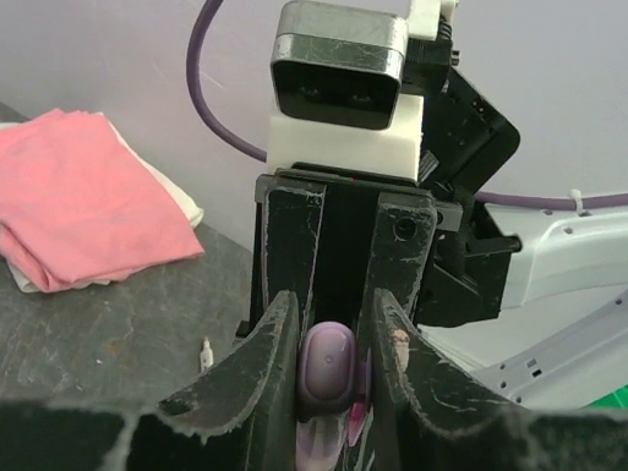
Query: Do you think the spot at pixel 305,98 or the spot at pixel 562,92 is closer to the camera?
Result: spot at pixel 305,98
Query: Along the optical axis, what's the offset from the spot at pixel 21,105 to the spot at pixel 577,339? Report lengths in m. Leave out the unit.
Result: -0.323
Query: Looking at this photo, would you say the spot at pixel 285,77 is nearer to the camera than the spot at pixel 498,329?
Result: Yes.
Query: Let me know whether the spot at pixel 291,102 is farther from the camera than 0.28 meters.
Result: No.
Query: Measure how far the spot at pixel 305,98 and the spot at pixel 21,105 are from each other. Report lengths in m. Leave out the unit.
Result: 0.697
